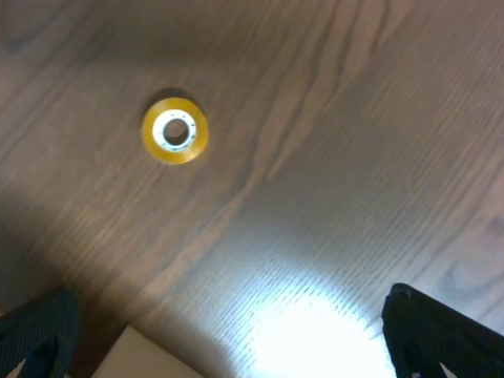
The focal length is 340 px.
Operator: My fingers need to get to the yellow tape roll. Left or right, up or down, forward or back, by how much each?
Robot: 45 millimetres to the left; 12 millimetres up; 218 millimetres forward.
